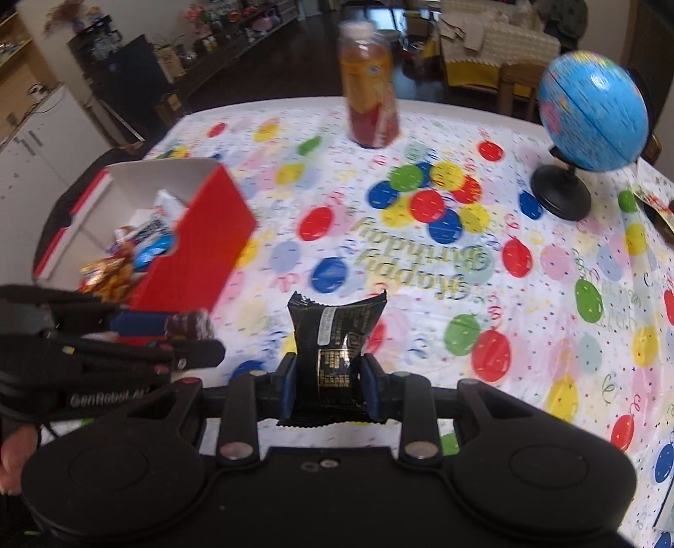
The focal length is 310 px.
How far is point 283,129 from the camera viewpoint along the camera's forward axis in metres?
0.488

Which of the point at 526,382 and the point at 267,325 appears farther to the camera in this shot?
the point at 267,325

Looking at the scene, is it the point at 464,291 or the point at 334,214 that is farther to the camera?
the point at 334,214

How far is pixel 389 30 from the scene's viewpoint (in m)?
2.053

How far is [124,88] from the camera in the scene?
150.9 centimetres

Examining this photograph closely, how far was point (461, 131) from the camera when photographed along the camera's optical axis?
41.0 centimetres

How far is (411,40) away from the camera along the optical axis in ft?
6.550

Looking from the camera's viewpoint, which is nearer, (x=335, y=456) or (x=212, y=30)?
(x=335, y=456)

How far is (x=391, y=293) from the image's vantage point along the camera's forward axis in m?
0.312

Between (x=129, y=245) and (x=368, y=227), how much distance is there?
32.1 centimetres

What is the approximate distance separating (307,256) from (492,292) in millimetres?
203

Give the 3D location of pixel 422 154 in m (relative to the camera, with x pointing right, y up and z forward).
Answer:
(0.128, 0.185, 0.397)

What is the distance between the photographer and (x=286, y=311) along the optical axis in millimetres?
324

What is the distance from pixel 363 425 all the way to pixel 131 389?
0.204m

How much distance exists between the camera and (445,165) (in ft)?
1.249

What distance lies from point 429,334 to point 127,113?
250.9cm

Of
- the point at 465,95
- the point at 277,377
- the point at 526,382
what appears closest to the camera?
the point at 277,377

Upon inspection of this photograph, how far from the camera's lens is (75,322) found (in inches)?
5.68

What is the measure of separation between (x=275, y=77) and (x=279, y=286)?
101.97 inches

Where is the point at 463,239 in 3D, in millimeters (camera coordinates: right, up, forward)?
(148, 53, 325)

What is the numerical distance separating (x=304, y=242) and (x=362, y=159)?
156mm

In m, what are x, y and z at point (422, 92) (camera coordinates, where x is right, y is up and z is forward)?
(0.600, 1.279, 1.711)

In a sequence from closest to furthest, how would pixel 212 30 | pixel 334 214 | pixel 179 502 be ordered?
pixel 179 502, pixel 334 214, pixel 212 30
